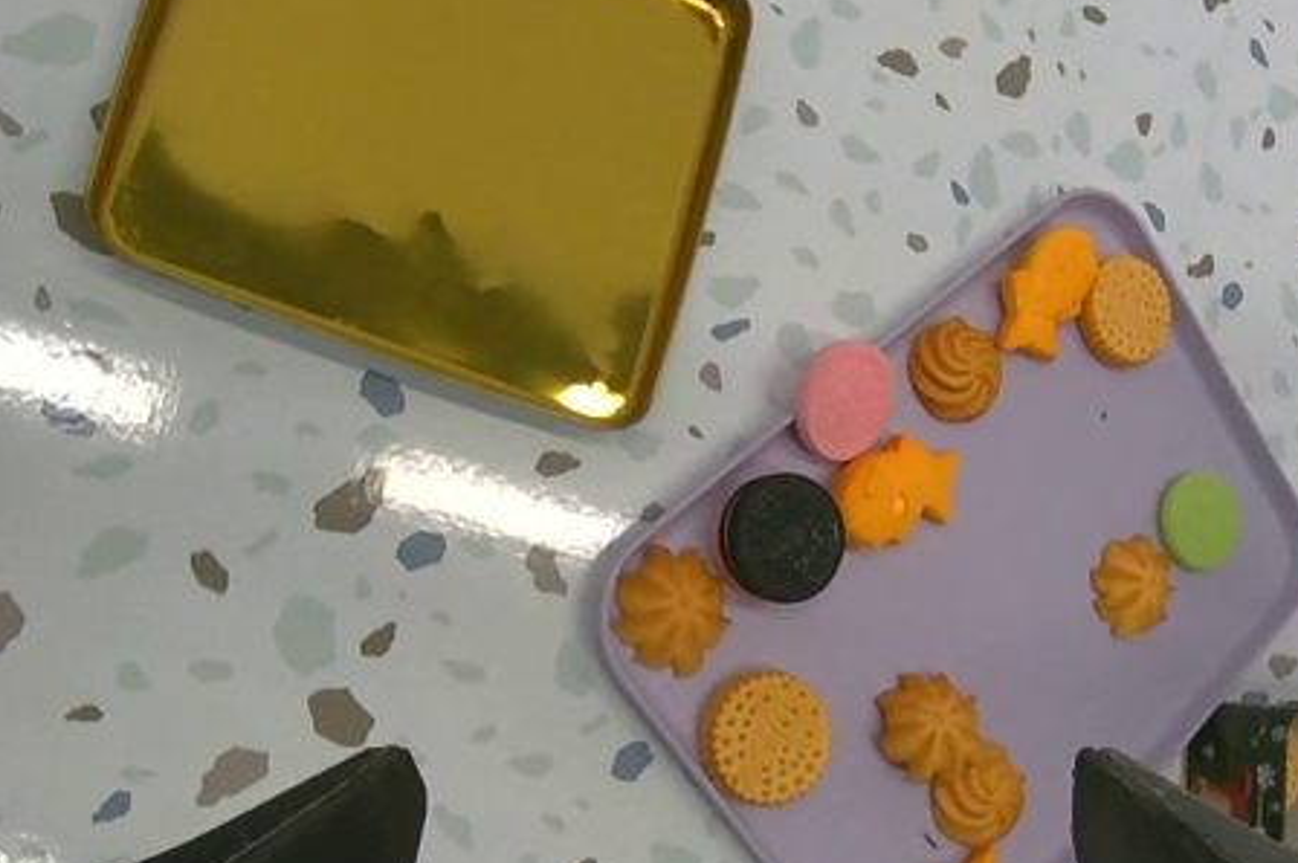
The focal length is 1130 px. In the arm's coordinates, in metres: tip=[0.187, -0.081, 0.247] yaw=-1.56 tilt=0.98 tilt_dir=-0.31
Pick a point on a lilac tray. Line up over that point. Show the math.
Lilac tray: pixel (980, 600)
Spot straight below the gripper: (443, 707)
Error right in the image ≈ 0.206 m
Error up in the image ≈ 0.041 m
Image right, in the arm's axes = (cos(yaw), sin(yaw)) = (cos(-1.56), sin(-1.56)) = (0.011, -1.000)
Image up, in the arm's axes = (-sin(yaw), cos(yaw)) = (1.000, 0.011)
Move = error right × image right + error up × image up = 0.206 × (0.011, -1.000) + 0.041 × (1.000, 0.011) = (0.043, -0.206) m
Target = tip + move = (0.187, -0.081) + (0.043, -0.206) = (0.230, -0.287) m
Length of the move = √(0.043² + (-0.206)²) = 0.210 m
Lined up already (within 0.02 m)? 0.210 ≥ 0.02, so no
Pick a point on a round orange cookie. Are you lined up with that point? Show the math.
Round orange cookie: pixel (769, 722)
Spot straight below the gripper: (443, 707)
Error right in the image ≈ 0.109 m
Error up in the image ≈ -0.006 m
Image right, in the arm's axes = (cos(yaw), sin(yaw)) = (cos(-1.56), sin(-1.56)) = (0.011, -1.000)
Image up, in the arm's axes = (-sin(yaw), cos(yaw)) = (1.000, 0.011)
Move = error right × image right + error up × image up = 0.109 × (0.011, -1.000) + (-0.006) × (1.000, 0.011) = (-0.005, -0.109) m
Target = tip + move = (0.187, -0.081) + (-0.005, -0.109) = (0.182, -0.190) m
Length of the move = √((-0.005)² + (-0.109)²) = 0.109 m
Lined up (within 0.02 m)? 0.109 ≥ 0.02, so no
